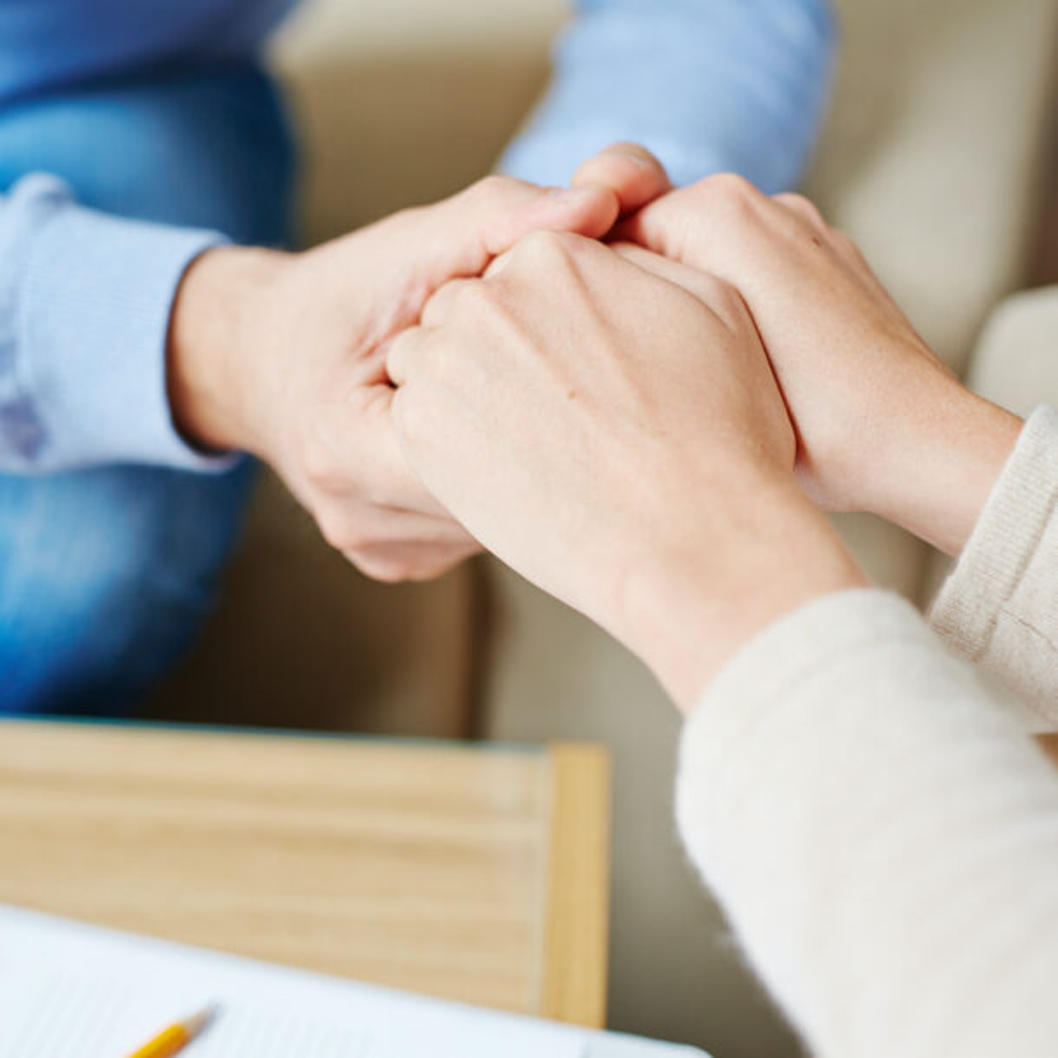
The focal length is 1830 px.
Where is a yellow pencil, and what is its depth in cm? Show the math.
Location: (176, 1036)
Edges: (129, 1057), (215, 1012)
Apparent size = √((215 - 129)² + (1057 - 1012)²) = 97 px
Actual size ≈ 3.2 cm
Depth = focal length × actual size / apparent size = 1830 × 3.2 / 97 = 60.4 cm
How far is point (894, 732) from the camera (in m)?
0.472
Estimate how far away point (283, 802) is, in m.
0.721
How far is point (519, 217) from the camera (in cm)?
67.2
